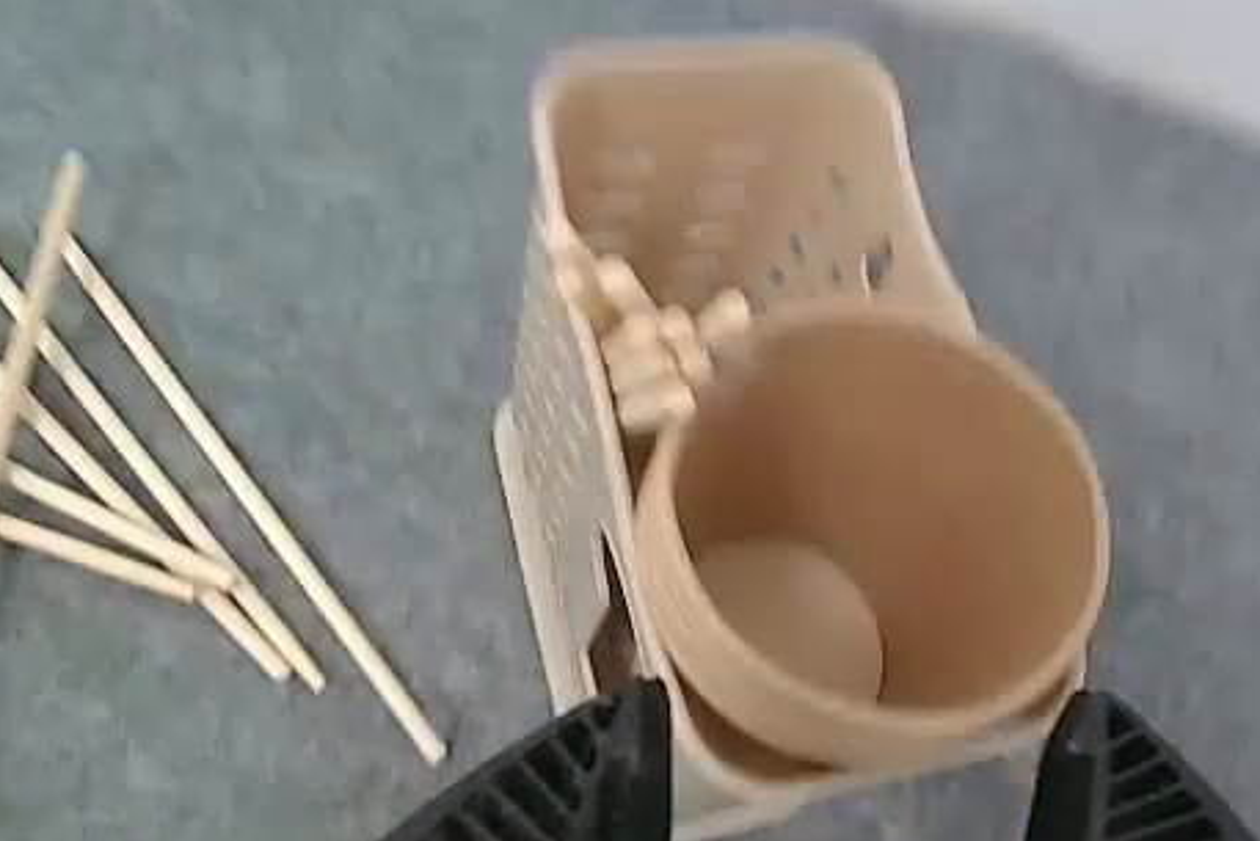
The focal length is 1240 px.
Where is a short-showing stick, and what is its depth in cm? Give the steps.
Position in the image: (111, 304)
Opposite edges: (67, 245), (441, 757)
Size in pixels = √((441 − 67)² + (757 − 245)²) = 634 px
Actual size ≈ 18.5 cm
Distance from the camera = focal length × actual size ÷ size in pixels = 1240 × 18.5 ÷ 634 = 36.2 cm
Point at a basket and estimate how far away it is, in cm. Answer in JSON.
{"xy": [709, 161], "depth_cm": 27.0}
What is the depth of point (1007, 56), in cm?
48.8
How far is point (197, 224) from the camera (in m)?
0.376
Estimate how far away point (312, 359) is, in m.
0.371
